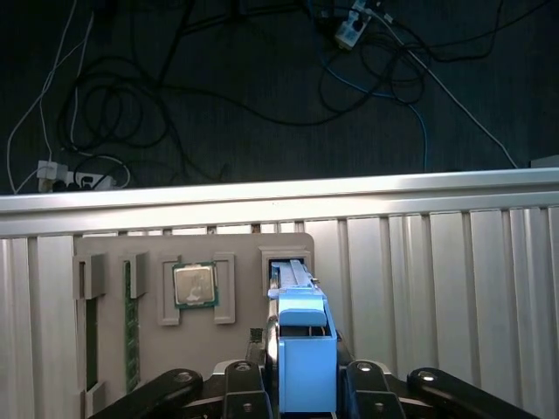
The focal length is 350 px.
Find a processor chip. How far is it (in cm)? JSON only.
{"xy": [193, 278], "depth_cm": 29.2}
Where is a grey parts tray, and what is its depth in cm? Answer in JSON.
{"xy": [123, 274], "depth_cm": 27.6}
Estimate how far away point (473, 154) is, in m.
1.191
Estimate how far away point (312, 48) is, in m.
1.170
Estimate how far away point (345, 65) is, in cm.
117.6
